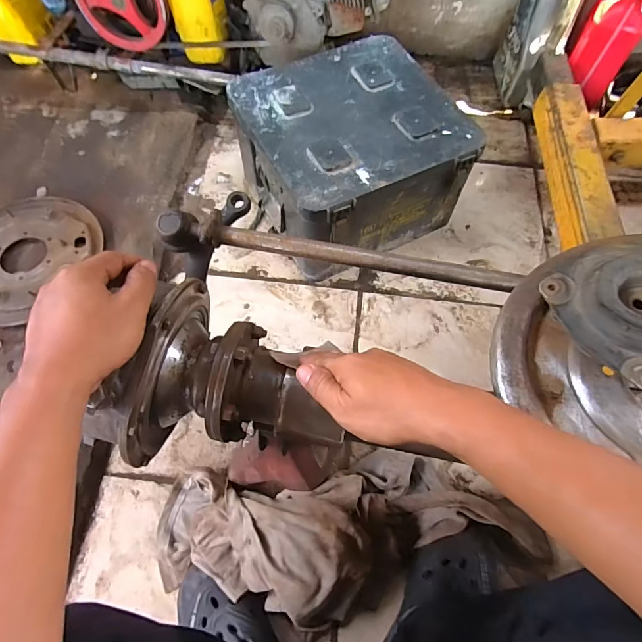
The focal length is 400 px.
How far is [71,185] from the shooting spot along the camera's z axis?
886 millimetres

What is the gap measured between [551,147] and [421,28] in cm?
52.7

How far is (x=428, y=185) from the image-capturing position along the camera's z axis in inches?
27.95

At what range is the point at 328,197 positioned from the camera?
0.64 meters

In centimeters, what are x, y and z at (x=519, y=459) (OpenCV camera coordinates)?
(11.9, 8.3, 23.7)

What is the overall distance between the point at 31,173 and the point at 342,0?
76.9 cm

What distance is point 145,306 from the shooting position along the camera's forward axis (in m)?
0.31

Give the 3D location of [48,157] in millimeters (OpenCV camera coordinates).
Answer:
(-626, -375, 909)

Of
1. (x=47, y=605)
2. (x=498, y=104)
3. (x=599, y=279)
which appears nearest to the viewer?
(x=47, y=605)

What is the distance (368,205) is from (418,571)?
56.3cm

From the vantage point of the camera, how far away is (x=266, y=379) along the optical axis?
386 mm

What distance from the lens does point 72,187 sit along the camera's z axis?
885 millimetres

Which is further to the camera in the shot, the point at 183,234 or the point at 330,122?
the point at 330,122

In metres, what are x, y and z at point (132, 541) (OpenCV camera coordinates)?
(-0.286, 0.335, 0.601)

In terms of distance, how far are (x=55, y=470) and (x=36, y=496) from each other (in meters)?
0.02

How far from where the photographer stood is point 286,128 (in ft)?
2.29

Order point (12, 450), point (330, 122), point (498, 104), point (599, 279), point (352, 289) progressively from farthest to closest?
point (498, 104)
point (352, 289)
point (330, 122)
point (599, 279)
point (12, 450)

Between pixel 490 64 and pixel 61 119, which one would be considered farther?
pixel 490 64

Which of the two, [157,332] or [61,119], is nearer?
[157,332]

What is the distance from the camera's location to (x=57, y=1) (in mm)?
903

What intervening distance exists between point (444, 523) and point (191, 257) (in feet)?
1.70

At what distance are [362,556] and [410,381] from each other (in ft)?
1.24

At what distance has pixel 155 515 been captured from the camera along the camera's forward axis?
619 millimetres
